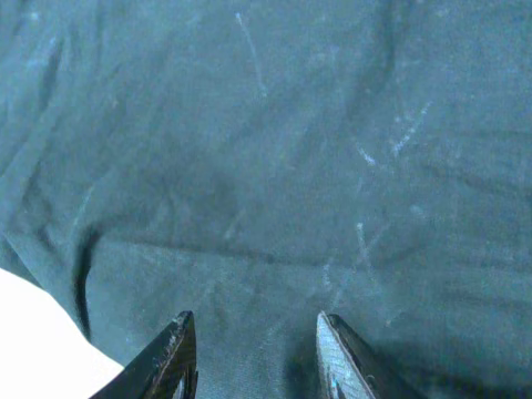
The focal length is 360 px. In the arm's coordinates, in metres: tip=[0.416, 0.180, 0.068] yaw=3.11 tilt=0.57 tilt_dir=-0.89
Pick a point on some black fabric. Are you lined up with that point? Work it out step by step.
Black fabric: pixel (257, 164)
Where the gripper would land: (320, 282)
Gap right in the picture ≈ -0.034 m
Gap up in the picture ≈ 0.051 m
Picture right, in the arm's axes = (cos(yaw), sin(yaw)) = (cos(3.11), sin(3.11)) = (-1.000, 0.032)
Picture up, in the arm's axes = (-sin(yaw), cos(yaw)) = (-0.032, -1.000)
Move = gap right * picture right + gap up * picture up = -0.034 * (-1.000, 0.032) + 0.051 * (-0.032, -1.000) = (0.032, -0.052) m
Goal = tip + move = (0.416, 0.180) + (0.032, -0.052) = (0.448, 0.128) m
Length of the move = sqrt(0.032^2 + (-0.052)^2) = 0.061 m
Lined up (within 0.02 m)? 0.061 >= 0.02, so no
